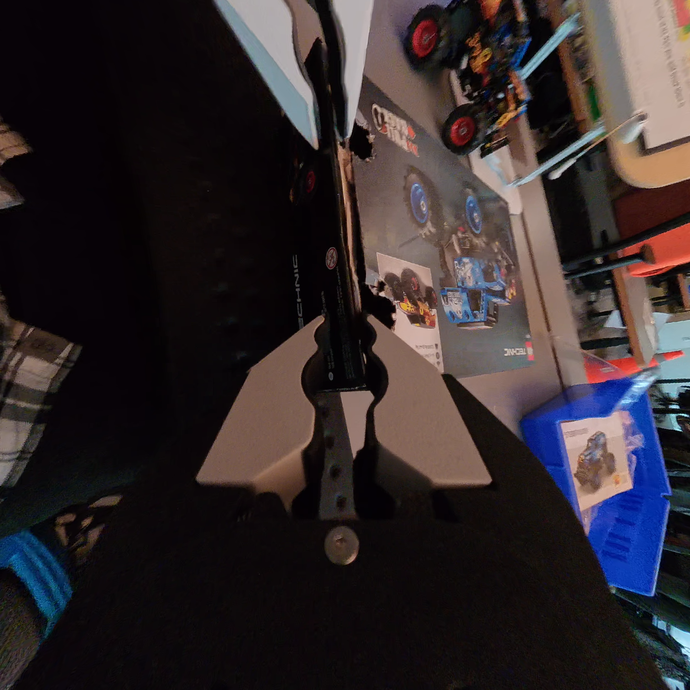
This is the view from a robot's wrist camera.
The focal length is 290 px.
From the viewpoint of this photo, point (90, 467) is 10 in away.
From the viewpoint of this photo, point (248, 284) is 7 in away.
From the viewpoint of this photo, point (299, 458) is 3 in away.
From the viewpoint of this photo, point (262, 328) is 7 in away.
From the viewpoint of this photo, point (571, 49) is 58 in away.
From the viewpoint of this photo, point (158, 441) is 11 in away.
